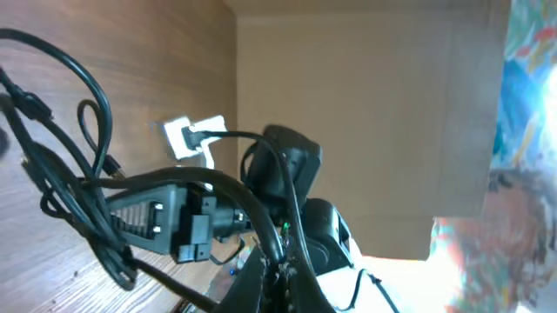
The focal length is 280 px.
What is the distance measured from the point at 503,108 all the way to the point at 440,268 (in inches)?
52.68

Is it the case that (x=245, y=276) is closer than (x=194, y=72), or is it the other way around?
(x=245, y=276)

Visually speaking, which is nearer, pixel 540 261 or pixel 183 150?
pixel 183 150

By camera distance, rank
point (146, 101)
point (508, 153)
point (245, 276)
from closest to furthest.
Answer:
point (245, 276) < point (146, 101) < point (508, 153)

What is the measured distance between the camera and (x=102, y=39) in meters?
0.39

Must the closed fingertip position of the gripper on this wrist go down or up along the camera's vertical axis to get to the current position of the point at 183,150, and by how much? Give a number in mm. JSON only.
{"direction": "up", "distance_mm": 40}

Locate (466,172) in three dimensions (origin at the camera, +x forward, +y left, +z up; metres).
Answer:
(0.853, -0.571, -0.046)

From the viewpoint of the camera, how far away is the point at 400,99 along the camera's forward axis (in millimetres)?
856

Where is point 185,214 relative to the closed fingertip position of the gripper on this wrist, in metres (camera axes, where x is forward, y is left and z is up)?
(0.148, 0.080, -0.016)

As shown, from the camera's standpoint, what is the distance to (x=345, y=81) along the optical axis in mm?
876

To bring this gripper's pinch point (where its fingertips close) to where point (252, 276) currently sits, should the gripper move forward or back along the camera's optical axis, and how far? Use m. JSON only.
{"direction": "back", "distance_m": 0.027}

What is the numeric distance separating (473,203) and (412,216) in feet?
0.59

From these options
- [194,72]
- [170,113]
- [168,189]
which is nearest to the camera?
[168,189]

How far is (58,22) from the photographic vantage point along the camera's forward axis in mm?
324

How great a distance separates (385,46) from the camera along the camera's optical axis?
0.84 meters

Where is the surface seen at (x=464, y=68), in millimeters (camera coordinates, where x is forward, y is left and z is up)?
(805, -534, 257)

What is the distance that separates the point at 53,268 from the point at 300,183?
0.31 m

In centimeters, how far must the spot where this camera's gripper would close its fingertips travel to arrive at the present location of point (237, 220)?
20.0

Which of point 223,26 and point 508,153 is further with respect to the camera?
point 508,153

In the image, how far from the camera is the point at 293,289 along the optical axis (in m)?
0.06

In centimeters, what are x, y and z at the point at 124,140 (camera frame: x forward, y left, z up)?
(44.0, 24.2, 2.7)

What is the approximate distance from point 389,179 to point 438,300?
208.5cm

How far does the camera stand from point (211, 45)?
0.73 metres

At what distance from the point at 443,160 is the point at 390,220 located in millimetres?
251

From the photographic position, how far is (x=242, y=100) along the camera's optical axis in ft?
3.10

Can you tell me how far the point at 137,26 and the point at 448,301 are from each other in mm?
2873

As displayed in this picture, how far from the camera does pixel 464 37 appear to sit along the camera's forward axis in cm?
79.1
